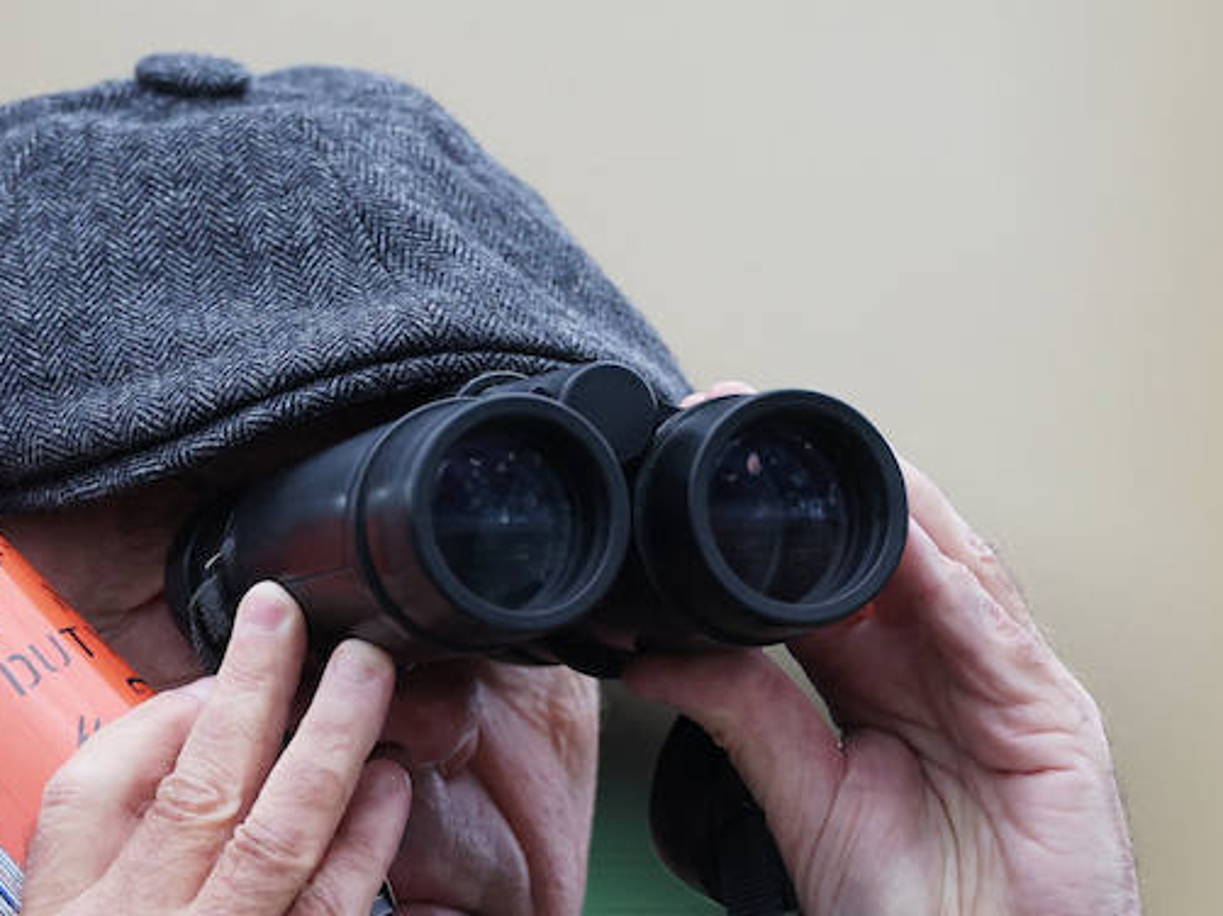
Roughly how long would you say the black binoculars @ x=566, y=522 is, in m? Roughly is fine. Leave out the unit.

0.2

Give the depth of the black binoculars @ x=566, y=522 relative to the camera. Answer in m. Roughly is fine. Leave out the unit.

1.3

